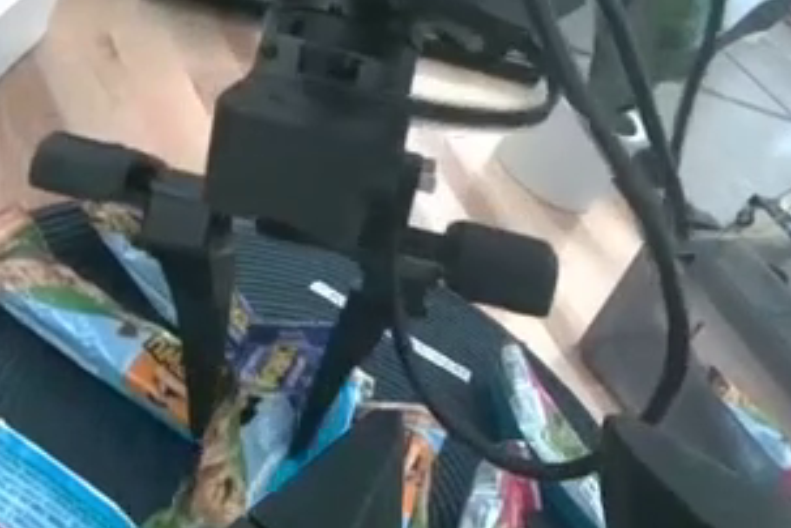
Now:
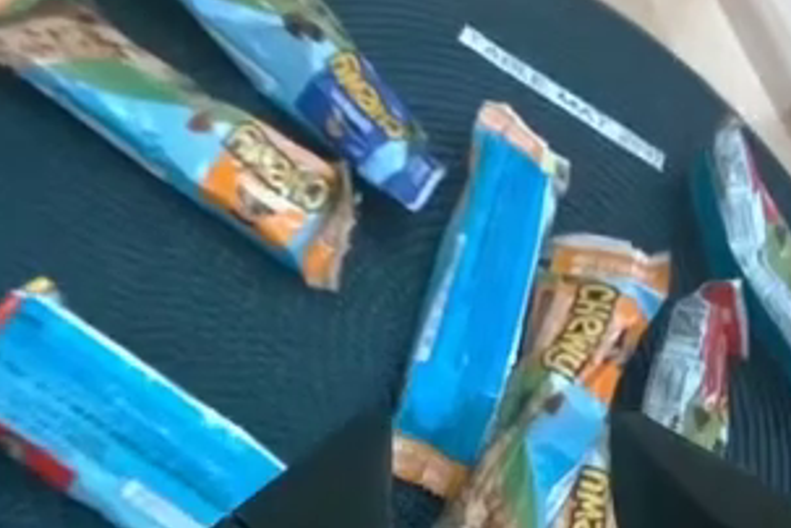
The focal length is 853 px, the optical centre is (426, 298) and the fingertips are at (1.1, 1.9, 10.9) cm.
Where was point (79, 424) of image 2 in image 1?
[26, 511]
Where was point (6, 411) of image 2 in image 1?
out of view
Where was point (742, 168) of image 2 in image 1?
[523, 372]
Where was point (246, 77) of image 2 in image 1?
[156, 308]
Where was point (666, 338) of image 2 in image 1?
[473, 486]
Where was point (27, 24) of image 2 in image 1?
[5, 263]
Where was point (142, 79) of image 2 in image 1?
[86, 301]
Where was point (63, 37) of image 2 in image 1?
[31, 272]
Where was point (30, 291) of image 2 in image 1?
out of view
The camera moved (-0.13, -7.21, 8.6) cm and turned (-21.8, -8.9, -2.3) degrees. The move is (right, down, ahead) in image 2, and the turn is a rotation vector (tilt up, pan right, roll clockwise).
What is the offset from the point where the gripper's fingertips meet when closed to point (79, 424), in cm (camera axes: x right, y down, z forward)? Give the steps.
Match in image 1: (26, 511)
Lens distortion: small
Corrected for the turn = (26, 511) rotated by (21.8, 8.9, 2.3) degrees = (183, 166)
Shift in y = 166 - 424 = -258 px
Pixels from centre = 166 - 298 = -132 px
Depth = (focal length × move down - pixels from centre × move ahead) / shift = (853 × (-7.21) - (-132) × 8.6) / (-258) = (-6150.13 - (-1135.2)) / (-258) = -5014.93 / (-258) = 19.4 cm
Right of the camera = (x - centre x) × depth / focal length = (79 - 426) × 19.4 / 853 = -7.9 cm
Down from the camera = (y - centre y) × depth / focal length = (424 - 298) × 19.4 / 853 = 2.9 cm
Offset = (right, down, depth) - fingertips = (-7.9, 2.9, 19.4) - (1.1, 1.9, 10.9) = (-9.0, 1.0, 8.5) cm
Between the fingers? no
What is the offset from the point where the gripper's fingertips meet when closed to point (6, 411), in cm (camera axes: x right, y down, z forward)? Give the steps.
Match in image 1: out of view, so can't triangulate
Estimated depth ≈ 19.1 cm
Right of the camera = (x - centre x) × depth / focal length = (6 - 426) × 19.1 / 853 = -9.4 cm
Down from the camera = (y - centre y) × depth / focal length = (411 - 298) × 19.1 / 853 = 2.5 cm
Offset = (right, down, depth) - fingertips = (-9.4, 2.5, 19.1) - (1.1, 1.9, 10.9) = (-10.5, 0.6, 8.2) cm
Between the fingers? no
